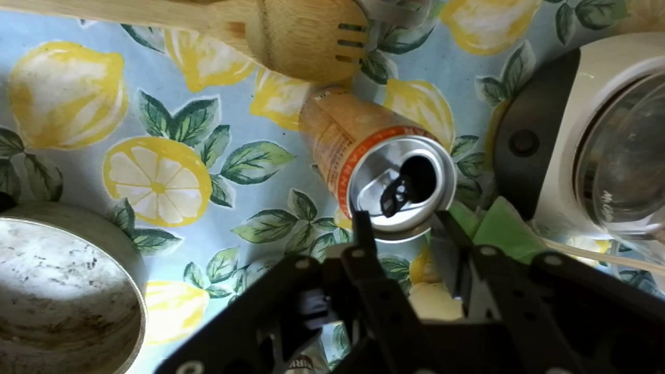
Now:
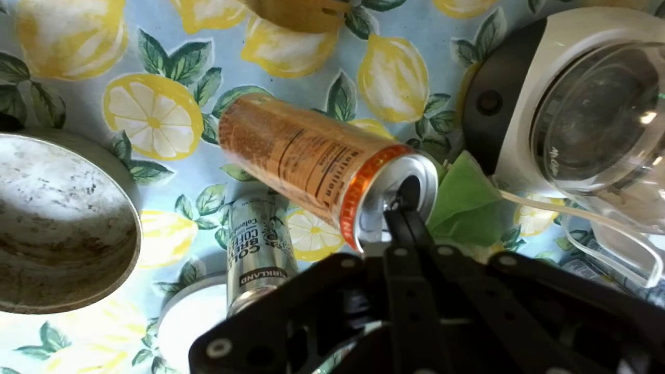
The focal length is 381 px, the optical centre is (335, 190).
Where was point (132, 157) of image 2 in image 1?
[135, 225]
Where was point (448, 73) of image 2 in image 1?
[474, 113]
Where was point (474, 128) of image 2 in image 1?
[507, 170]
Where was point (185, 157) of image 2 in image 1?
[193, 222]
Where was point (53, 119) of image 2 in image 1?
[50, 191]
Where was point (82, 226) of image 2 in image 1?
[83, 303]
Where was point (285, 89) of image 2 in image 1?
[299, 142]
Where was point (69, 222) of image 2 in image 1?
[69, 300]
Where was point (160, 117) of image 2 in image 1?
[165, 181]
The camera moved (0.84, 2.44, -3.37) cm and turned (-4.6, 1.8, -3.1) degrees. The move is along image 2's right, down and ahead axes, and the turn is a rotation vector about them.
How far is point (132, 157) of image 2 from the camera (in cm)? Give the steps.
Same point in image 1: (135, 225)
Lens distortion: small
Without the rotation = (135, 225) rotated by (4.6, -1.8, 3.1) degrees = (119, 183)
Disparity in y = 183 - 157 = 26 px
Pixels from centre = 183 - 190 = -7 px
Depth = (focal length · move down - pixels from centre · move ahead) / disparity = (381 · 2.44 - (-7) · (-3.37)) / 26 = (929.64 - 23.59) / 26 = 906.05 / 26 = 34.8 cm
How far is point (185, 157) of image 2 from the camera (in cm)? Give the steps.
Same point in image 1: (193, 222)
Lens distortion: small
Without the rotation = (193, 222) rotated by (4.6, -1.8, 3.1) degrees = (179, 183)
Disparity in y = 183 - 157 = 26 px
Pixels from centre = 183 - 190 = -7 px
Depth = (focal length · move down - pixels from centre · move ahead) / disparity = (381 · 2.44 - (-7) · (-3.37)) / 26 = (929.64 - 23.59) / 26 = 906.05 / 26 = 34.8 cm
